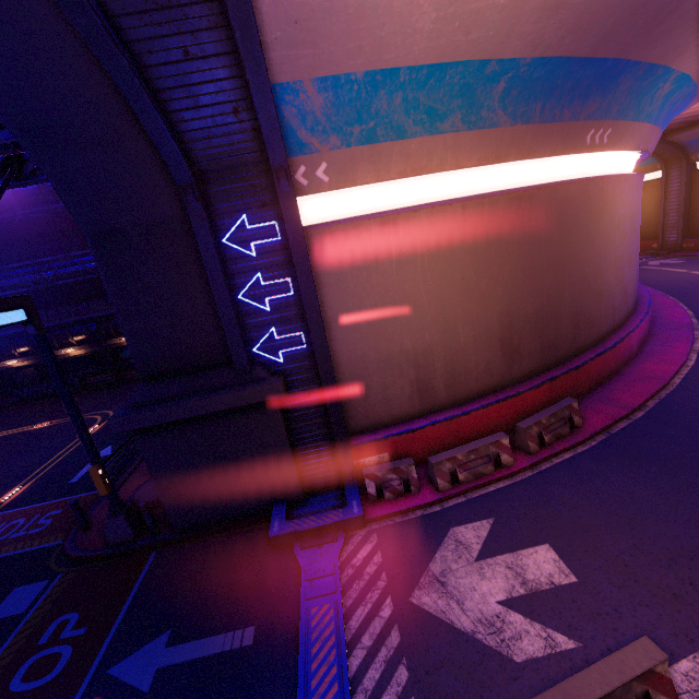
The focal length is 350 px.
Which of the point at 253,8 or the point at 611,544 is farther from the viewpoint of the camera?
the point at 611,544

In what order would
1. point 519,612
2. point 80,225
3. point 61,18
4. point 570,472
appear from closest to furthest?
point 61,18, point 519,612, point 80,225, point 570,472

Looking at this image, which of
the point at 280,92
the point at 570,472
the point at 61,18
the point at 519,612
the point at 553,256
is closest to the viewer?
the point at 61,18

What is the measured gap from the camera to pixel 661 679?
491 cm

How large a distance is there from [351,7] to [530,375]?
11410 millimetres

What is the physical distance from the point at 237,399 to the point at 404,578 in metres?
5.69

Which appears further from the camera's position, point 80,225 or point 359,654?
point 80,225

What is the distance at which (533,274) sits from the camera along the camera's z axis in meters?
11.7

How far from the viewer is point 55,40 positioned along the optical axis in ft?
18.5

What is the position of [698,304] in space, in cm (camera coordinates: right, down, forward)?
(2059, -267, 2062)

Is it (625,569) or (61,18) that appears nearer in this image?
(61,18)

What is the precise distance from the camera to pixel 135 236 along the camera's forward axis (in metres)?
8.41

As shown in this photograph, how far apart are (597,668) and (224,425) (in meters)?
8.58

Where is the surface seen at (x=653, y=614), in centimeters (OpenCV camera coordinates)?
(532, 463, 611)

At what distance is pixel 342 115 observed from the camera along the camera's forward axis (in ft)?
25.9

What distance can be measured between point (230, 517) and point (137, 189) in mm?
8913

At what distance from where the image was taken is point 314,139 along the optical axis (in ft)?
26.6

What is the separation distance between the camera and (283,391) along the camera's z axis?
9070mm

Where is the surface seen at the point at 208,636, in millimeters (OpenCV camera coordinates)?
(-2932, 5944, 7246)

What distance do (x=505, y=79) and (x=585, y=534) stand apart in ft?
35.3

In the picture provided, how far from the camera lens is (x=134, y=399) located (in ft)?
30.0

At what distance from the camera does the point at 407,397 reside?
11.1 meters

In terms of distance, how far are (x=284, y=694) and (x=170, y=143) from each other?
1045 cm
